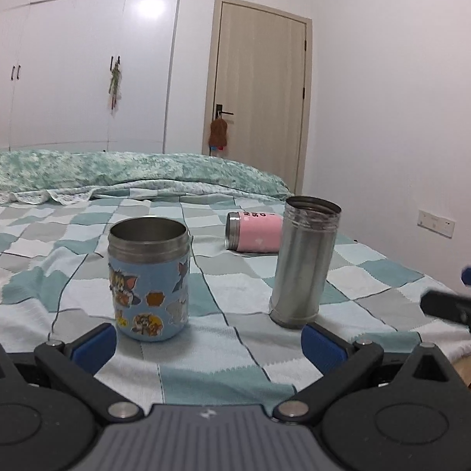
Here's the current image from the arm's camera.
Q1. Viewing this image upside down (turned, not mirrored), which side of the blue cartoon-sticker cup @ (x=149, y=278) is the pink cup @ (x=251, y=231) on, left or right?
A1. left

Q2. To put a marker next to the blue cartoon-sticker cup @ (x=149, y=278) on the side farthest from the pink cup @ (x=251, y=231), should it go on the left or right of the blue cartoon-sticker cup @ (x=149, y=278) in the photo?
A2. left

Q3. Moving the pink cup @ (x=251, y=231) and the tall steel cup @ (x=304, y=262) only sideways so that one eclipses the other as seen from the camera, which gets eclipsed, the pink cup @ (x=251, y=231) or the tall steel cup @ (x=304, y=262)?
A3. the pink cup

